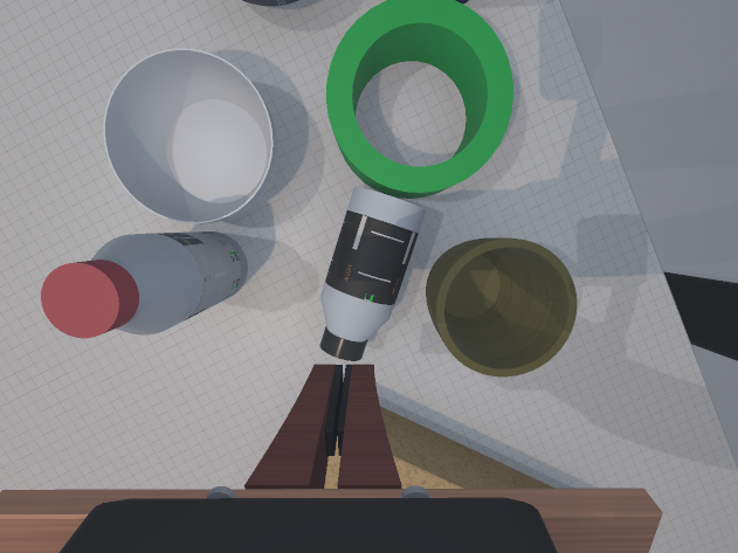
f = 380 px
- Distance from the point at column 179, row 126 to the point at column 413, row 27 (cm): 16.0
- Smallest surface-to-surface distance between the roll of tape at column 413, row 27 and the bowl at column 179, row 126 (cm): 3.2
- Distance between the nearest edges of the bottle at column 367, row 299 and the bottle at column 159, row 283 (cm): 5.7
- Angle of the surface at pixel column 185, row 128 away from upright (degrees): 90
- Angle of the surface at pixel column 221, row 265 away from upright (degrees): 0
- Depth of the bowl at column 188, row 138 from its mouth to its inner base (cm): 3.9
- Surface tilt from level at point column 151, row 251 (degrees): 64
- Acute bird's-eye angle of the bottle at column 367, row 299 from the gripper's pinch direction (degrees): 72
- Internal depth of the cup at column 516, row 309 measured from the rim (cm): 7.9
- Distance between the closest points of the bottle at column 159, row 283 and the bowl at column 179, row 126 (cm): 0.6
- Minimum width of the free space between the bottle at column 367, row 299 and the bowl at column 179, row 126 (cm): 4.9
